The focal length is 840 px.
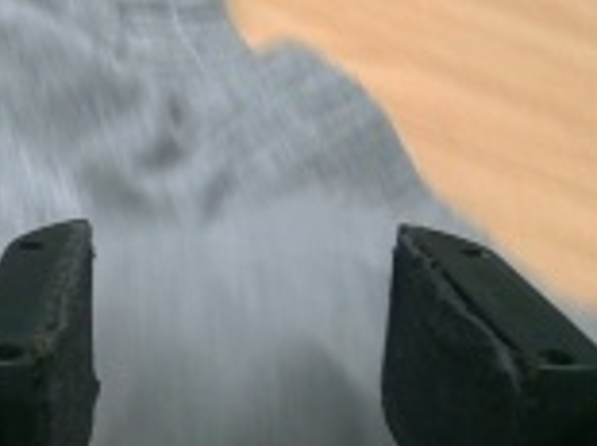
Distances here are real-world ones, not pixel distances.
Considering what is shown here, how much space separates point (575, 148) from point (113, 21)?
0.153 meters

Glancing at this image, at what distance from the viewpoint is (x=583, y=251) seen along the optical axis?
0.831 ft

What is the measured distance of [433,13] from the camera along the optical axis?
1.062 ft

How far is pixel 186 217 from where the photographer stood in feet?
0.710

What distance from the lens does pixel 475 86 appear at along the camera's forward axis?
298 mm

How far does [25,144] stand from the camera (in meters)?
0.225

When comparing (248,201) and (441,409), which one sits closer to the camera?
(441,409)

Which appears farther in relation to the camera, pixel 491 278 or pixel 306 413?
pixel 306 413

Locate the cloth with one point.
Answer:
(244, 382)

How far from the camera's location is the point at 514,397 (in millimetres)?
79

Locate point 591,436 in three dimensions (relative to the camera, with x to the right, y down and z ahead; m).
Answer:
(0.026, 0.020, 0.080)

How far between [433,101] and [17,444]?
0.770 feet

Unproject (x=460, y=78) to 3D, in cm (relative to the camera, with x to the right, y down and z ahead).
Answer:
(5.3, -4.9, 30.0)

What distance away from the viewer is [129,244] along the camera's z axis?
0.201 metres

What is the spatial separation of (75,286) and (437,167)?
192 millimetres

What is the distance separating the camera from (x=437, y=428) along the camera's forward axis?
0.095 meters

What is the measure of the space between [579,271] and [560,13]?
0.129 meters

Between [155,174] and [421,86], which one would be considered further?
[421,86]
